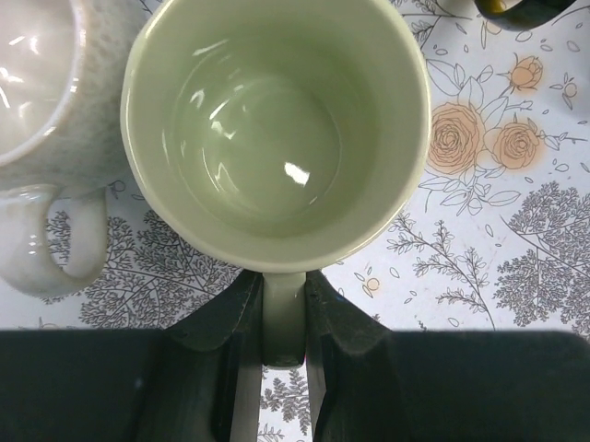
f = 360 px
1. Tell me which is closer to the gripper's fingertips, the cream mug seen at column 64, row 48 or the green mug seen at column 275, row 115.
The green mug.
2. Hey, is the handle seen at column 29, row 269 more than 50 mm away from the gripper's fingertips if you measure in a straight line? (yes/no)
Yes.
